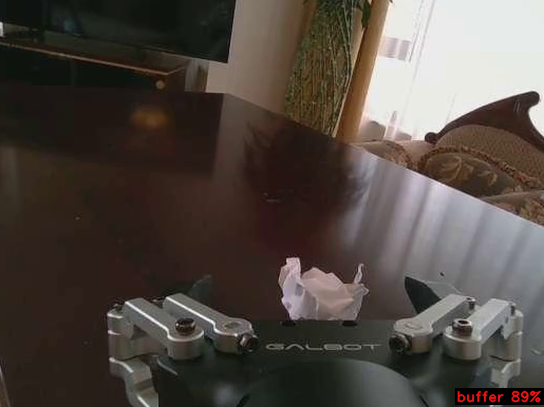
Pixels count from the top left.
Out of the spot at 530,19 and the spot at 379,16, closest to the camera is the spot at 530,19.
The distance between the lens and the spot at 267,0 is 2.52 meters.
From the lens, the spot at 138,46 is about 2.22 meters away.
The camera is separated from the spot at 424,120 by 2.35 meters.
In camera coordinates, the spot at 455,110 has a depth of 2.21 meters.
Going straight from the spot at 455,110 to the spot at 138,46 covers 1.75 meters.
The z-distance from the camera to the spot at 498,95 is 2.01 meters.
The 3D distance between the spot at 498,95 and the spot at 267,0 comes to 1.46 meters.
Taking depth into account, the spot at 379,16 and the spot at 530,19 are 0.83 meters apart.
